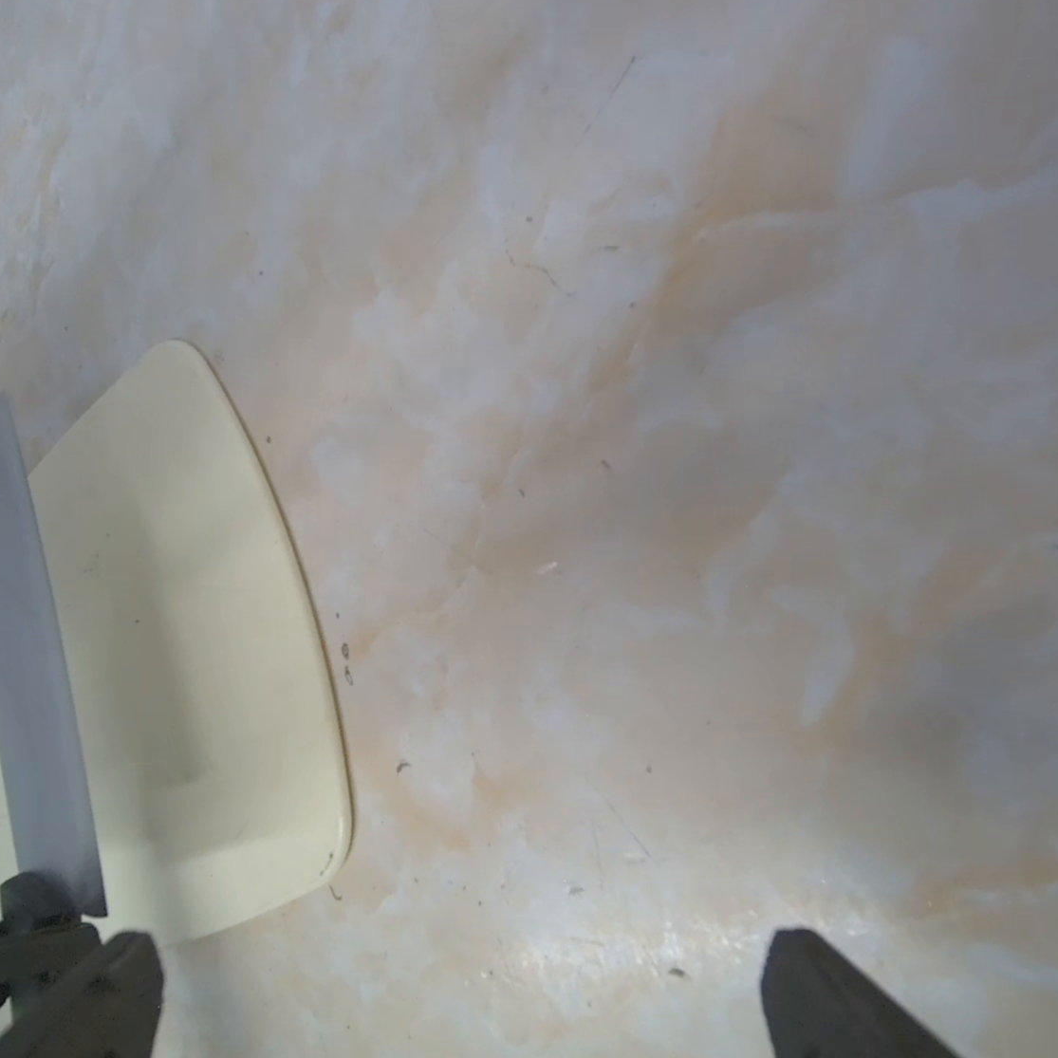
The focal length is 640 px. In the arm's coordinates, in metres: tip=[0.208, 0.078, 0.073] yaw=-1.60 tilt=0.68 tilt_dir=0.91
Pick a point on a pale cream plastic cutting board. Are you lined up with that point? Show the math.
Pale cream plastic cutting board: at (195, 658)
Spot straight below the gripper: (617, 775)
Offset right in the picture ~ -0.150 m
Offset up in the picture ~ 0.008 m
Picture right, in the arm's axes = (cos(yaw), sin(yaw)) = (cos(-1.60), sin(-1.60)) = (-0.029, -1.000)
Picture up, in the arm's axes = (-sin(yaw), cos(yaw)) = (1.000, -0.029)
Move = offset right * picture right + offset up * picture up = -0.150 * (-0.029, -1.000) + 0.008 * (1.000, -0.029) = (0.012, 0.150) m
Target = tip + move = (0.208, 0.078) + (0.012, 0.150) = (0.220, 0.228) m
Length of the move = sqrt(0.012**2 + 0.150**2) = 0.150 m
Lined up (within 0.02 m)? 0.150 >= 0.02, so no
